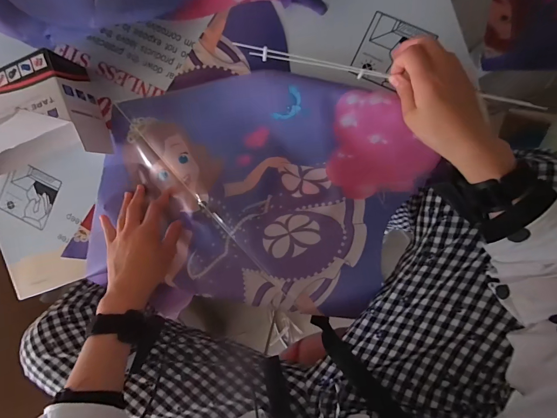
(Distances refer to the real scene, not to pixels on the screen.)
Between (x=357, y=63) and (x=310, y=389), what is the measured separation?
0.447 m

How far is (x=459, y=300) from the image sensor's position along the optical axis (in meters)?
0.376

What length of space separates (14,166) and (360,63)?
57.0 cm

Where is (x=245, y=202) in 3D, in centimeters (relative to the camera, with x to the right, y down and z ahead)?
(-4.9, -1.1, 46.8)

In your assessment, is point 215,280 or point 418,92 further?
point 215,280

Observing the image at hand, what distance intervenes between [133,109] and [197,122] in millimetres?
108

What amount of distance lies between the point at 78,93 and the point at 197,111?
0.174 metres

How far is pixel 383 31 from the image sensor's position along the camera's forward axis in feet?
1.393

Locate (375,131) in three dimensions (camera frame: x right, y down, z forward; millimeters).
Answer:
(131, -106, 419)

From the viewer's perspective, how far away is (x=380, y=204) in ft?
1.495

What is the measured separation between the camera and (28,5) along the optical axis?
397mm

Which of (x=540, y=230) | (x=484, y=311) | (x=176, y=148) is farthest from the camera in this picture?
(x=176, y=148)

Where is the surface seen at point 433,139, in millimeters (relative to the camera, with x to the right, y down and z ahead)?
(166, -75, 330)

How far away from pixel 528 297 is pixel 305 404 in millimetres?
287

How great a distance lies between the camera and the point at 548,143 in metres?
0.788

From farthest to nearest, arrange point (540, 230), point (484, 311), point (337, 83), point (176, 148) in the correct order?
point (176, 148) > point (337, 83) > point (484, 311) > point (540, 230)

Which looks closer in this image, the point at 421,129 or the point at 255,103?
the point at 421,129

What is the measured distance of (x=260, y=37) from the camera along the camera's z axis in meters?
0.451

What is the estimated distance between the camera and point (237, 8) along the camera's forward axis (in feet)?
1.467

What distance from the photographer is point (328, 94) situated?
413 mm

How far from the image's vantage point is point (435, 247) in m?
0.420

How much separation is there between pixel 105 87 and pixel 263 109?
0.842ft

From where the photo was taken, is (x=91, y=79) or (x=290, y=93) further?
(x=91, y=79)
